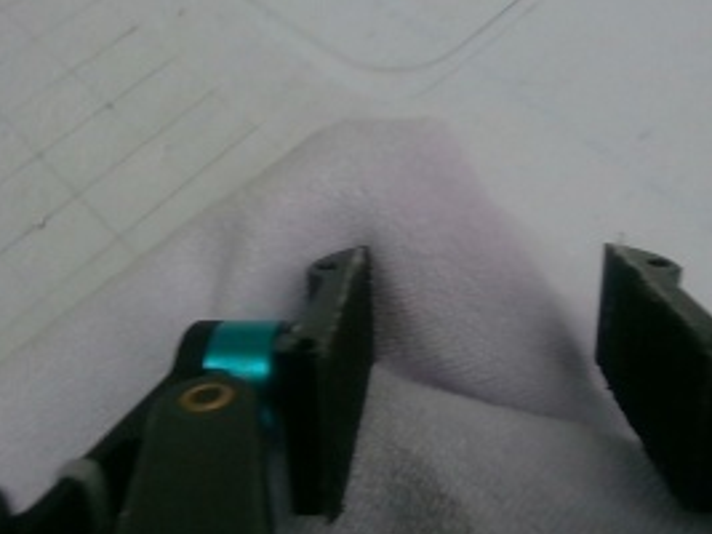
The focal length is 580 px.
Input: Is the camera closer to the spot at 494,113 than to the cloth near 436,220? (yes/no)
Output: no
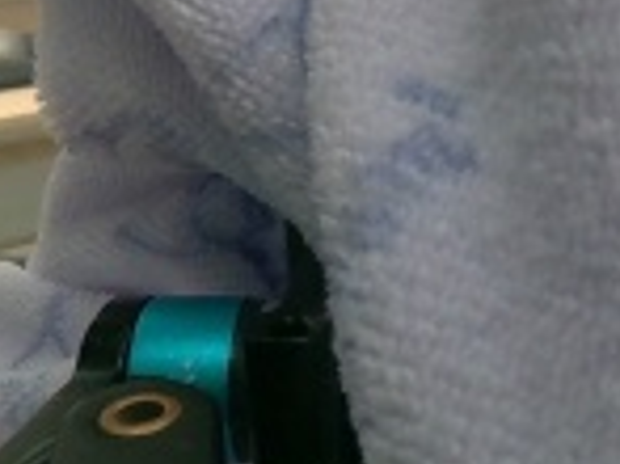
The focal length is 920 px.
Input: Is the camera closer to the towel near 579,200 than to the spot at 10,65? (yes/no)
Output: yes
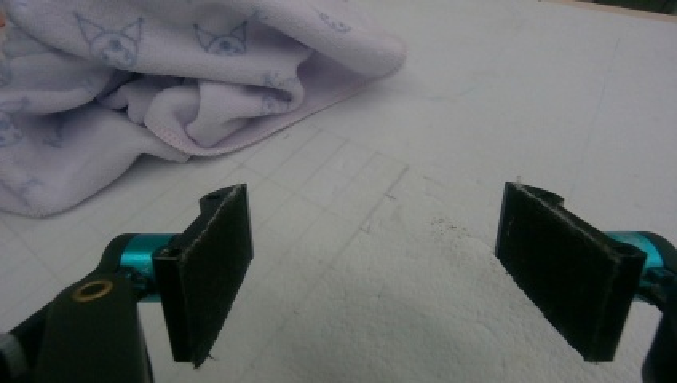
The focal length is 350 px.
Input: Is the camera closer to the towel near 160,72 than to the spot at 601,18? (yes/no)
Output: yes
